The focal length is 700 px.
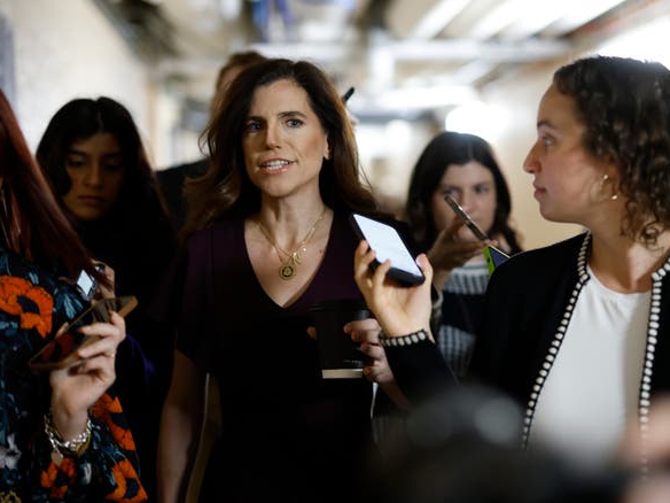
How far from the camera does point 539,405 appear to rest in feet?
3.56

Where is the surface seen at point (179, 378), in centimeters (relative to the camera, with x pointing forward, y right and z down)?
(147, -33, 27)

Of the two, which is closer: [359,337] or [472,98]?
[359,337]

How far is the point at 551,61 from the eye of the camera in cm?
678

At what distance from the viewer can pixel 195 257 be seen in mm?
1470

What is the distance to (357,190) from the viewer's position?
1.58 meters

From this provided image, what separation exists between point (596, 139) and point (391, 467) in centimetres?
83

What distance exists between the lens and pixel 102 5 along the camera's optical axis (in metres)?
4.89

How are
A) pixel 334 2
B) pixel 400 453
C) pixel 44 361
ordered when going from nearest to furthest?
pixel 400 453 → pixel 44 361 → pixel 334 2

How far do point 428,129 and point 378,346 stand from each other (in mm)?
9755

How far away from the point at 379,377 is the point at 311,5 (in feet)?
15.5

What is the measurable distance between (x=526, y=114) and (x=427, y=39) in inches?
47.2

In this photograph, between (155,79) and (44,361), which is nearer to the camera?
(44,361)

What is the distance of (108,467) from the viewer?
1.08 m

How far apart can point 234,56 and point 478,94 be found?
6521 mm

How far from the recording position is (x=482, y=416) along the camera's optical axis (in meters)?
0.42

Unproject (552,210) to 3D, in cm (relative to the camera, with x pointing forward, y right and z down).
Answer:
(114, 35, -7)

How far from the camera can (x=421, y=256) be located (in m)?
1.22

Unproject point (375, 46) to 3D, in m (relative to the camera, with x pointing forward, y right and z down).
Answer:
(6.58, 0.38, -1.92)

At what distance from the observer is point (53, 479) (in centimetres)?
102

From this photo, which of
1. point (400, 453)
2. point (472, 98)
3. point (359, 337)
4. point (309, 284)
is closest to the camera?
point (400, 453)

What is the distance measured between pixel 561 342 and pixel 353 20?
19.9 feet
